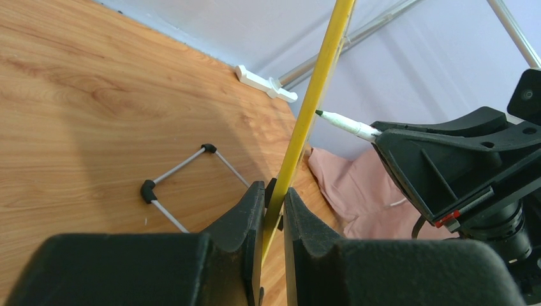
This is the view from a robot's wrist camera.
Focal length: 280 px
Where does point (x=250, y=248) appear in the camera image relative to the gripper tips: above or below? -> In the camera image, point (x=250, y=248) is below the gripper tips.
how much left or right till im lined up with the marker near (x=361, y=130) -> About 5.8 cm to the right, I think.
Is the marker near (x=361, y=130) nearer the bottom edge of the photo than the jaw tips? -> No.
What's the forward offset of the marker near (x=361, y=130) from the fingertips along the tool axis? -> Something like 5.3 cm.
